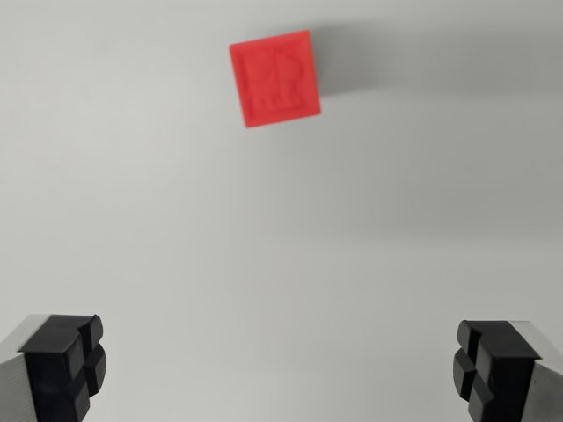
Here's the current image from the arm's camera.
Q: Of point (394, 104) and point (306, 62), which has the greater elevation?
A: Point (306, 62).
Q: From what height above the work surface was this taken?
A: About 0.419 m.
